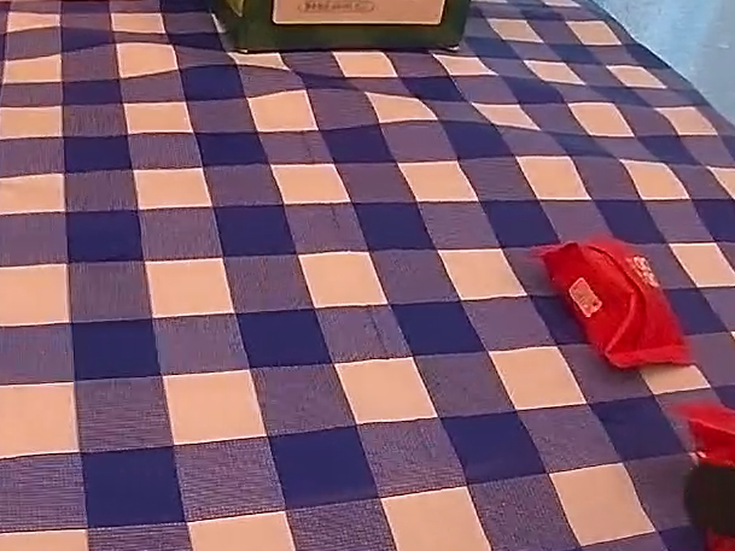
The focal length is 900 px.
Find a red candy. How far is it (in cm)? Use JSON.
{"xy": [608, 285], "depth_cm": 32.1}
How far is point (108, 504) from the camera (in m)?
0.25
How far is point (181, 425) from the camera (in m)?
0.27
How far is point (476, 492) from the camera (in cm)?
27.2
